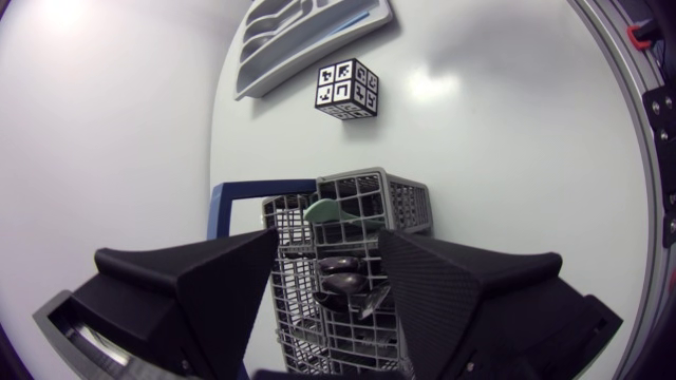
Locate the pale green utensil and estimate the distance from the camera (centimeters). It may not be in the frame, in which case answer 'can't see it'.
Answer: (330, 211), 19 cm
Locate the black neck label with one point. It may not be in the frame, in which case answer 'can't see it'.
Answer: can't see it
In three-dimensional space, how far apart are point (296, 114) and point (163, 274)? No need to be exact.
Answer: About 40 cm.
